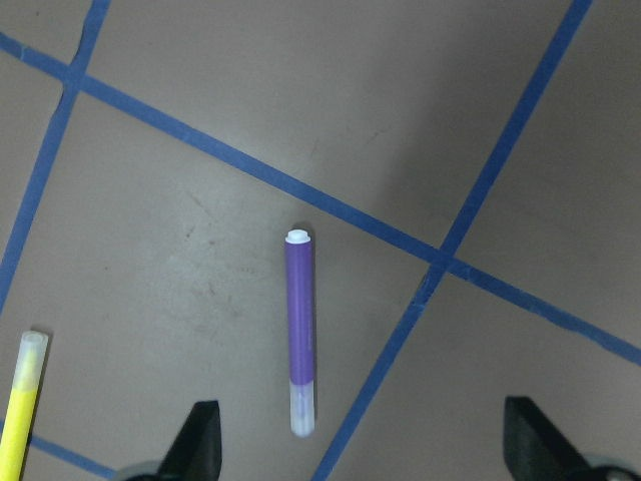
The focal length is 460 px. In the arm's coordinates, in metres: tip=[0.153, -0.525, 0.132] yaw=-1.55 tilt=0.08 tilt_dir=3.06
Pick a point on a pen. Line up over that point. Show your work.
Pen: pixel (298, 332)
Spot straight below the gripper: (345, 291)
Offset right in the image ~ -0.029 m
Offset up in the image ~ -0.022 m
Image right, in the arm's axes = (cos(yaw), sin(yaw)) = (cos(-1.55), sin(-1.55)) = (0.021, -1.000)
Image up, in the arm's axes = (-sin(yaw), cos(yaw)) = (1.000, 0.021)
Move = offset right * image right + offset up * image up = -0.029 * (0.021, -1.000) + (-0.022) * (1.000, 0.021) = (-0.023, 0.029) m
Target = tip + move = (0.153, -0.525) + (-0.023, 0.029) = (0.130, -0.496) m
Distance to move = sqrt((-0.023)**2 + 0.029**2) = 0.037 m
Lined up to begin with (within 0.02 m)? 0.037 >= 0.02, so no
